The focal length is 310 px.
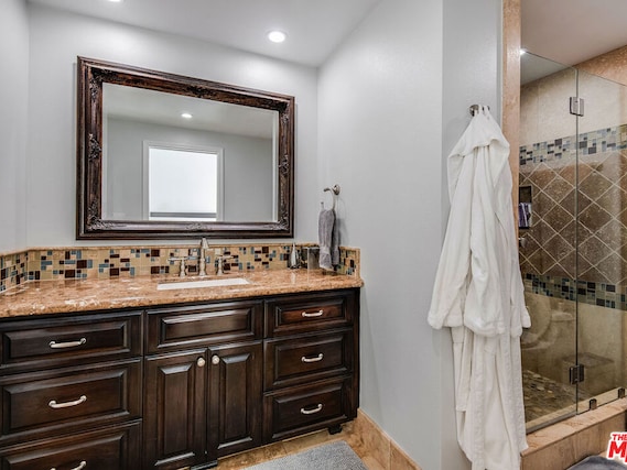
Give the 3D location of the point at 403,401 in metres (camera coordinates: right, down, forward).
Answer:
(0.45, 0.82, 1.55)

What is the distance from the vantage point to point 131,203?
76.1 inches

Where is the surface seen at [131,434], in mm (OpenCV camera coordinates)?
(-810, 888, 1372)

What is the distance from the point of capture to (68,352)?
1.27 meters

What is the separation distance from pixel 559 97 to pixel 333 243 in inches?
68.0

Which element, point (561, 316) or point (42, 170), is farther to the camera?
point (561, 316)

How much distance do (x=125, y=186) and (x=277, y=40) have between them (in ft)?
4.50

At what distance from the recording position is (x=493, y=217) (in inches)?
49.7

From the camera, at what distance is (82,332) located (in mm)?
1287

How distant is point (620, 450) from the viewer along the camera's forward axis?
1.78m

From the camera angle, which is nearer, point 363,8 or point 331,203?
point 363,8

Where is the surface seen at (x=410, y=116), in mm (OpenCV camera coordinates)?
(466, -572, 1510)

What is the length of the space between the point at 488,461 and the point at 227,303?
4.30ft

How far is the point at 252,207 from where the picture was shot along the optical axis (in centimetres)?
227

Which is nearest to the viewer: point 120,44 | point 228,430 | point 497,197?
point 497,197

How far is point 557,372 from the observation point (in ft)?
6.58

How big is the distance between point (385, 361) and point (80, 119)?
7.24 feet

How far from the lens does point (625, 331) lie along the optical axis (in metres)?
2.15

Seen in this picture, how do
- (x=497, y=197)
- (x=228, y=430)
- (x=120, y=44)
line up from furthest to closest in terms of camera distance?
(x=120, y=44) → (x=228, y=430) → (x=497, y=197)

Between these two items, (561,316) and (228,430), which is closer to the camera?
(228,430)

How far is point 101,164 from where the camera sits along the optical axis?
72.5 inches

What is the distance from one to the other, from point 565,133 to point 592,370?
1559mm

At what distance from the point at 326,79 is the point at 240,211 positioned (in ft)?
3.84
